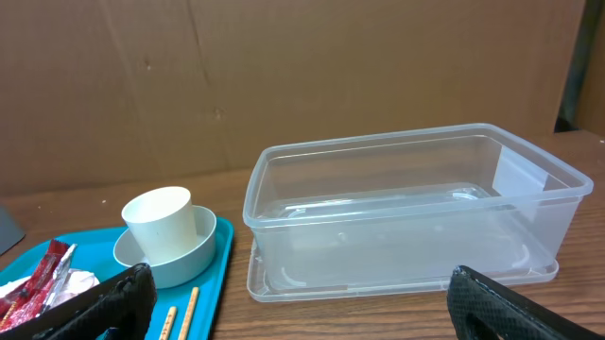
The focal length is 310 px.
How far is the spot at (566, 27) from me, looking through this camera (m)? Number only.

0.533

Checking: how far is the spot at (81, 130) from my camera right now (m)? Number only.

0.621

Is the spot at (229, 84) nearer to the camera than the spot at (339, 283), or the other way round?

spot at (339, 283)

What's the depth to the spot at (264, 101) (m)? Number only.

0.592

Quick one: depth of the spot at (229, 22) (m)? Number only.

0.529

